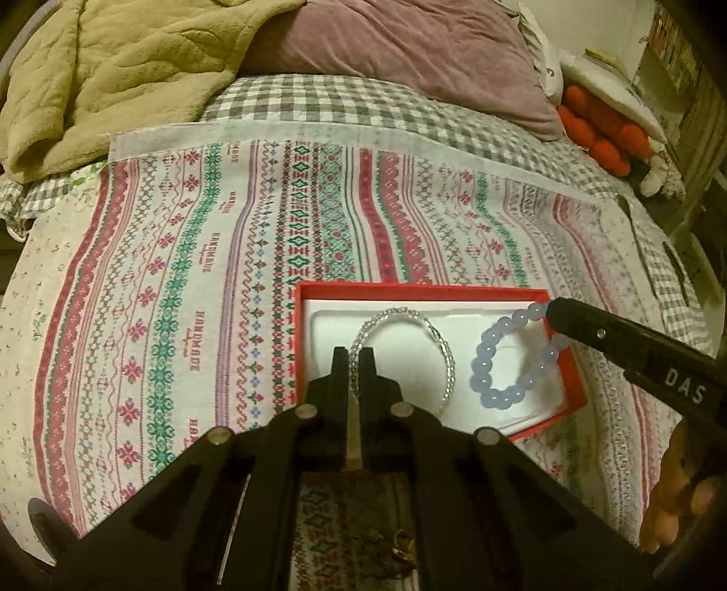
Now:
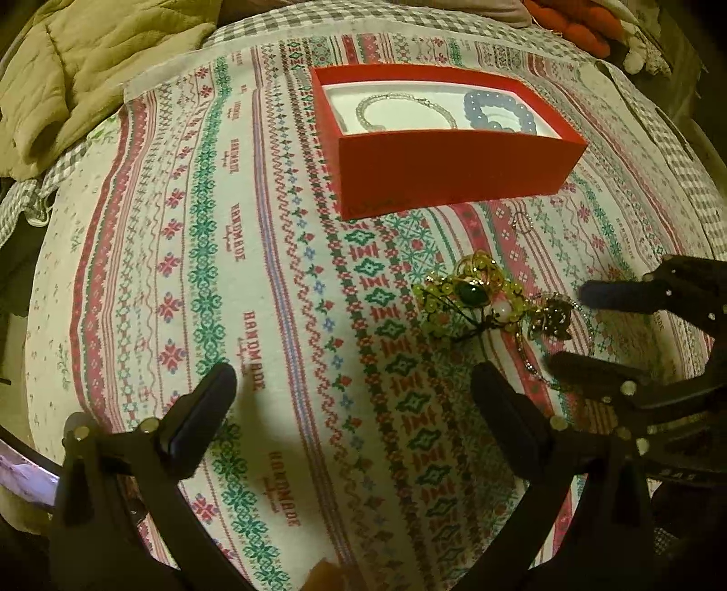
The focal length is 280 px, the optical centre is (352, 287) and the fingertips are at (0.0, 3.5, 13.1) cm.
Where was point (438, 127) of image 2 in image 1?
[431, 378]
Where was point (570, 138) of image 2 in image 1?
[573, 397]
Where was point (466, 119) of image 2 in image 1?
[470, 371]
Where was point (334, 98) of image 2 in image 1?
[320, 325]
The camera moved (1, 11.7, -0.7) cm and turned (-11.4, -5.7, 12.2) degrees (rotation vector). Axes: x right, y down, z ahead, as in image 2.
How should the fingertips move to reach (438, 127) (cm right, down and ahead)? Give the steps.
Same point in image 1: (431, 378)
Lens distortion: too large to triangulate
Depth ≈ 14.6 cm
Right of the camera ≈ 5.3 cm
Down from the camera ≈ -9.8 cm
From the fingertips = (right, down, depth) - fingertips = (5.3, -9.8, 14.6) - (0.0, 3.5, 13.1) = (5.3, -13.3, 1.5) cm
Would the fingertips close on that exact spot? no
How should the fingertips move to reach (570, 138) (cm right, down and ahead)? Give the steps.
Same point in image 1: (573, 397)
Lens distortion: too large to triangulate
Depth ≈ 13.8 cm
Right of the camera ≈ 16.2 cm
Down from the camera ≈ -11.0 cm
From the fingertips = (right, down, depth) - fingertips = (16.2, -11.0, 13.8) - (0.0, 3.5, 13.1) = (16.2, -14.5, 0.7) cm
Would the fingertips close on that exact spot? no
